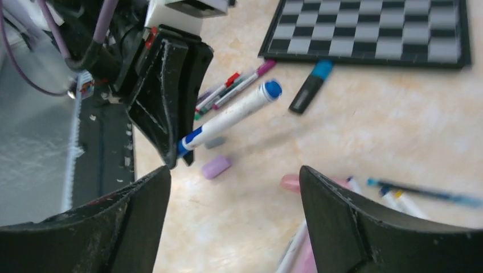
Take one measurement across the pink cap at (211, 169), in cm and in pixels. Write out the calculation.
Physical size ≈ 4.4 cm
Edge pixels: (203, 175), (228, 158)
Apparent size = √((228 − 203)² + (175 − 158)²) = 30 px
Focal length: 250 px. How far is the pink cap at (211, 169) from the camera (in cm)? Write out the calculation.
Depth = focal length × physical size ÷ apparent size = 250 × 4.4 ÷ 30 = 36.7 cm
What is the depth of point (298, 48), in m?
0.434
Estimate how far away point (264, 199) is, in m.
0.338
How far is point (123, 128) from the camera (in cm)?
46.9
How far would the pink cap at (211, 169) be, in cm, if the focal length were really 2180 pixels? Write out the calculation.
Depth = focal length × physical size ÷ apparent size = 2180 × 4.4 ÷ 30 = 319.7 cm
